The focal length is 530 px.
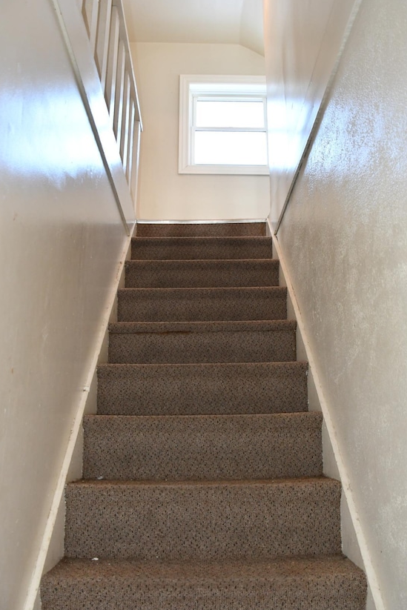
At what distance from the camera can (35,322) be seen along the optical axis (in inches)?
52.6

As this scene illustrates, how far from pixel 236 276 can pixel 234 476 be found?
136cm

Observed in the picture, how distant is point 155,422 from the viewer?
179 cm

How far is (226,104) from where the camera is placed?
515 centimetres

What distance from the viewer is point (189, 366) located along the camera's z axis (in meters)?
2.07

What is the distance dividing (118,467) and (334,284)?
920mm

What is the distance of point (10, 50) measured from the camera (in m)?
1.12

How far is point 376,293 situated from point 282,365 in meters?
0.85

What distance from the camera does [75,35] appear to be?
1.71 metres

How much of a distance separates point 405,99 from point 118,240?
1985 millimetres

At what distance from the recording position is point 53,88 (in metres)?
1.48

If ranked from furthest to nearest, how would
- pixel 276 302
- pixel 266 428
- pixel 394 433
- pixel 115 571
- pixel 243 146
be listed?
pixel 243 146, pixel 276 302, pixel 266 428, pixel 115 571, pixel 394 433

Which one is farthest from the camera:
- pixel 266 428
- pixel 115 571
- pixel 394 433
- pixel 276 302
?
pixel 276 302

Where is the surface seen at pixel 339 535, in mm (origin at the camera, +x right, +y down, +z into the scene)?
(391, 660, 1534)

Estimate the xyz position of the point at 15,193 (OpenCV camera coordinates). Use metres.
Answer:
(-0.42, -0.25, 1.17)

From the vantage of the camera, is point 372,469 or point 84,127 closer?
point 372,469

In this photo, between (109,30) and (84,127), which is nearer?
(84,127)

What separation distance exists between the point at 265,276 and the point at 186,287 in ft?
1.43

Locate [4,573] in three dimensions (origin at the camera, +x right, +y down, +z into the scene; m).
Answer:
(-0.43, 0.57, 1.15)

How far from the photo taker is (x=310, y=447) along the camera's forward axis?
177cm

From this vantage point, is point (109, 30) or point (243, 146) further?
point (243, 146)

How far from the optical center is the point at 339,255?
1.58 meters

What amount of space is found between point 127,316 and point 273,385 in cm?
92
